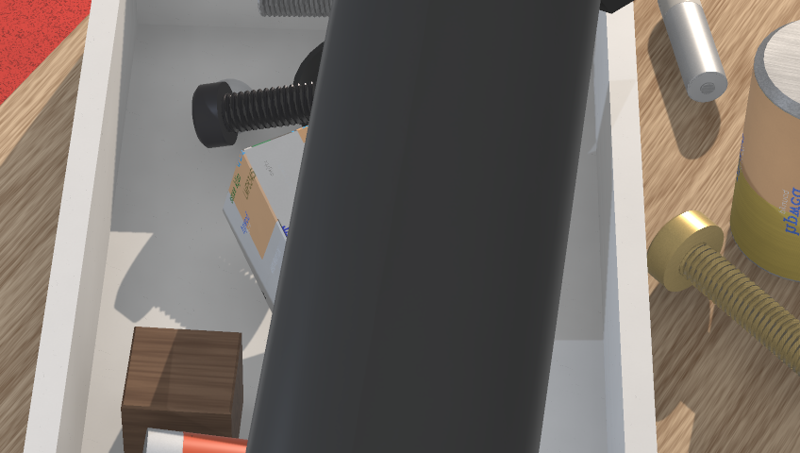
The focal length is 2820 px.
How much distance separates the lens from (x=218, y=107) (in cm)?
134.0

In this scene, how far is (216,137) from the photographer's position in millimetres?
1343

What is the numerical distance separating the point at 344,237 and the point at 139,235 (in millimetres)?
760

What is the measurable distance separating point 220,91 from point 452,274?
2.540 ft

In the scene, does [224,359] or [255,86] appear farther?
[255,86]

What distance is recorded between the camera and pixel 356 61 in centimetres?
61.4

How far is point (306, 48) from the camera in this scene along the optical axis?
143.7 cm

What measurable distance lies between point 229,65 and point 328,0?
7.9cm

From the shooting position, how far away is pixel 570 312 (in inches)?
51.69

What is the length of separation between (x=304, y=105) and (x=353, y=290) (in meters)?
0.758

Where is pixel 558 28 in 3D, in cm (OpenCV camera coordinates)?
(3.5, -4.4, 62.2)

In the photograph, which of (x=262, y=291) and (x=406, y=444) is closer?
(x=406, y=444)

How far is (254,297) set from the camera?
1315 mm

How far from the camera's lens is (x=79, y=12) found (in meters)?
2.728

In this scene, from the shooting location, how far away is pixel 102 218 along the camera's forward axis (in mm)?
1305

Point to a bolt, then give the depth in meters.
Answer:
(247, 110), 1.343 meters

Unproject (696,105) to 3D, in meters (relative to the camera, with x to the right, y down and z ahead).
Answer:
(0.149, -0.061, 1.419)

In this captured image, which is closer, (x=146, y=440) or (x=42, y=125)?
(x=146, y=440)
